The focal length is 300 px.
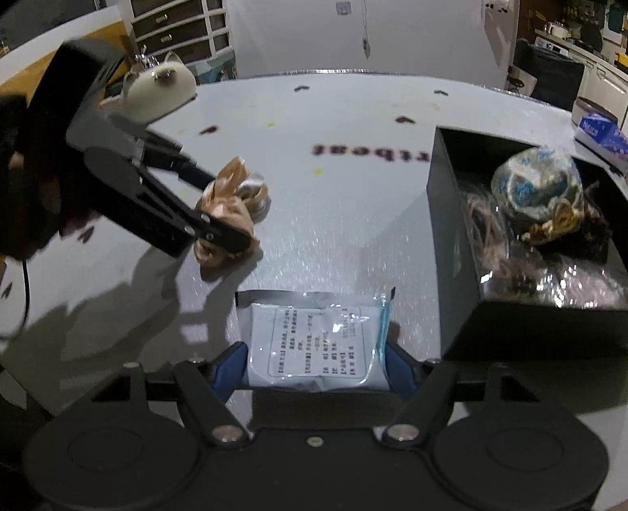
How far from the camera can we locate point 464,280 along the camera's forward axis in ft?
0.469

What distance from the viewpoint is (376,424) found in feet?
0.488

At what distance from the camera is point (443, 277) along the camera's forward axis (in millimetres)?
192

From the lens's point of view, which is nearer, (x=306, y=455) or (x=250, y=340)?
(x=306, y=455)

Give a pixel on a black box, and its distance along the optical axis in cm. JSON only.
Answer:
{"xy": [452, 218], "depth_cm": 17.4}

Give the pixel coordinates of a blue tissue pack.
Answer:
(602, 134)

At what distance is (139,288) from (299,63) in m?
1.187

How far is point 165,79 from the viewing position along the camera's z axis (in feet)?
1.554

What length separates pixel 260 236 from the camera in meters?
0.254

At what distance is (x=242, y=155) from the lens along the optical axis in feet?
1.152

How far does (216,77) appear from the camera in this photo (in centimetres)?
97.5

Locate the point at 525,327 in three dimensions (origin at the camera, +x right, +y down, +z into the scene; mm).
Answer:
(110, 35, 124)

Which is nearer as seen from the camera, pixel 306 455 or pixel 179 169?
pixel 306 455

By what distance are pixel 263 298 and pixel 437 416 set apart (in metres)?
0.112

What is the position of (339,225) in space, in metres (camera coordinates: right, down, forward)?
(0.022, -0.026, 0.254)

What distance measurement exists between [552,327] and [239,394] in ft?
0.615

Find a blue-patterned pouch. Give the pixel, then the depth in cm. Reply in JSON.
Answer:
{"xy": [536, 190], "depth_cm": 16.7}

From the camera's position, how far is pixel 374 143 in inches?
13.41

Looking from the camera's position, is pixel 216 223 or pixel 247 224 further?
pixel 247 224

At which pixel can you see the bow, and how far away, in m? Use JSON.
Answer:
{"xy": [231, 210], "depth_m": 0.232}

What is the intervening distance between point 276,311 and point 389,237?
12.9 cm
